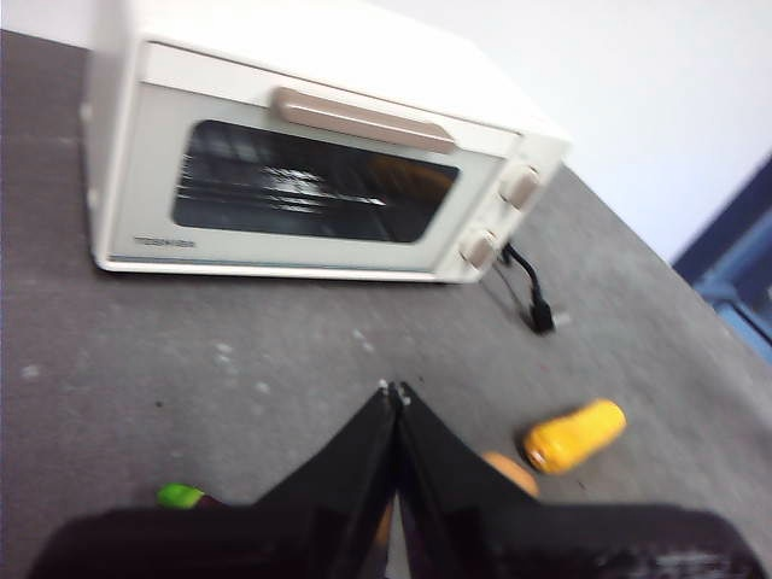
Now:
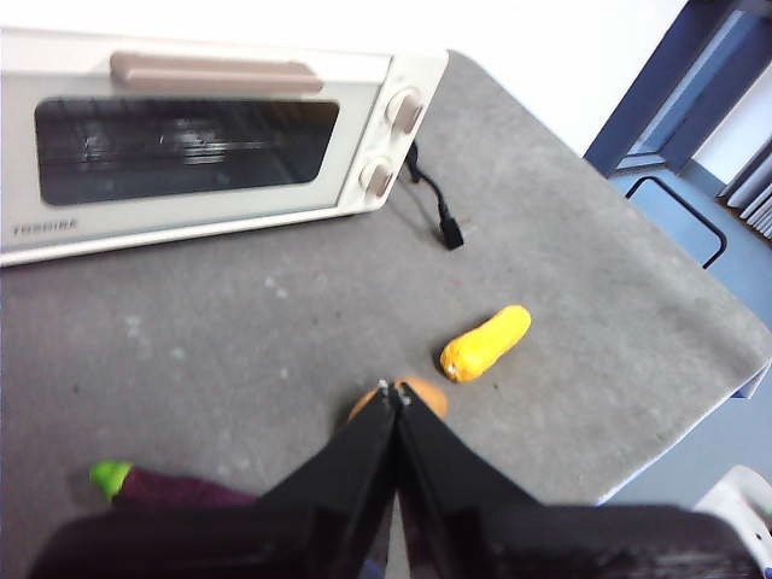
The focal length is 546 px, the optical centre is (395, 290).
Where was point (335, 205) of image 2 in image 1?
[431, 270]
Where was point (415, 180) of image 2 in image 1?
[506, 262]
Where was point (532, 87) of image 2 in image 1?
[619, 198]
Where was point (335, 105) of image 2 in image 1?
[455, 171]
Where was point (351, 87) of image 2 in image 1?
[475, 156]
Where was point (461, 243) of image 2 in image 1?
[552, 329]
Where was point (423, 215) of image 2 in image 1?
[513, 296]
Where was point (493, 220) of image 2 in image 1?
[582, 313]
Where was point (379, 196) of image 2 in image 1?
[477, 268]
